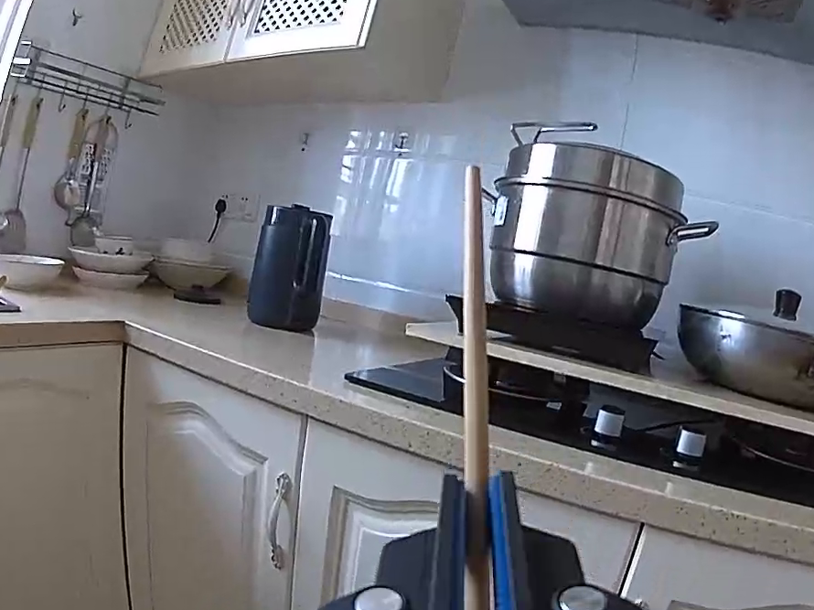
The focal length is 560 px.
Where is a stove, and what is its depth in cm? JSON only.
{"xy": [601, 421], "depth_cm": 64.3}
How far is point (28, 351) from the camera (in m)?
0.633
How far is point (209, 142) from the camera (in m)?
1.434
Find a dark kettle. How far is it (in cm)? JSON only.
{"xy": [285, 288], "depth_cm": 97.4}
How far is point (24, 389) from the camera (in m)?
0.632
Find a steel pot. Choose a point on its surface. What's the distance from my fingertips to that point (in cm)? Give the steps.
Where the fingertips would meet: at (470, 495), depth ≈ 13.1 cm
Steel pot: at (591, 226), depth ≈ 71.0 cm
Forward = object depth - fingertip depth = 71.0 - 13.1 = 57.9 cm
Right of the fingertips ≈ 15.7 cm
Down from the fingertips ≈ -19.5 cm
Total distance = √(forward² + right² + down²) = √(57.9² + 15.7² + (-19.5)²) = 63.1 cm
